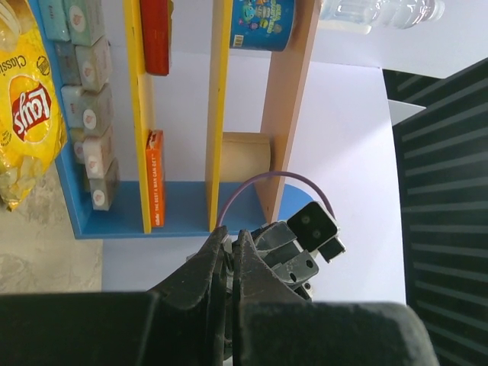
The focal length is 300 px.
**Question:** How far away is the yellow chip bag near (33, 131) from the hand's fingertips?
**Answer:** 14.2 inches

